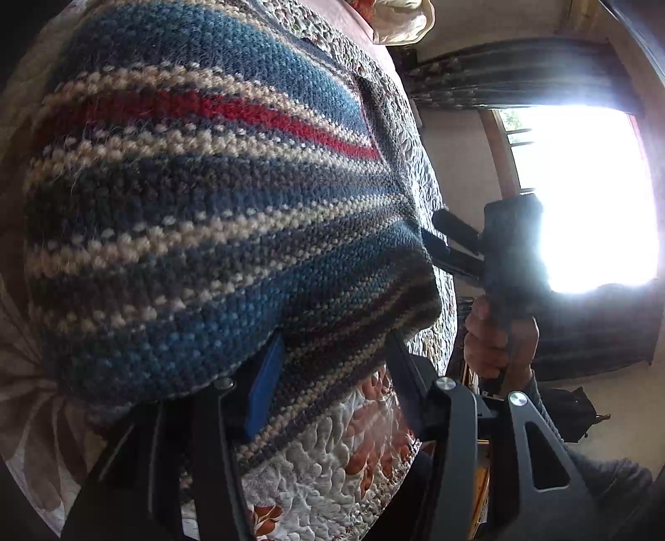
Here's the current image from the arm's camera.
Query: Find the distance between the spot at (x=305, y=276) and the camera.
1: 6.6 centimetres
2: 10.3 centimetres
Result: 2
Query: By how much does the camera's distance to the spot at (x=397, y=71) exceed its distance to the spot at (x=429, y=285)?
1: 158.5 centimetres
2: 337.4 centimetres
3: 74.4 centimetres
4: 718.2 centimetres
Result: 1
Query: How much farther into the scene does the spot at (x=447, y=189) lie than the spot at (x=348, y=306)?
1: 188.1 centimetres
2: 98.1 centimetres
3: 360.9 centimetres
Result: 1
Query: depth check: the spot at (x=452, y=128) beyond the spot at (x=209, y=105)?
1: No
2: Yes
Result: 2
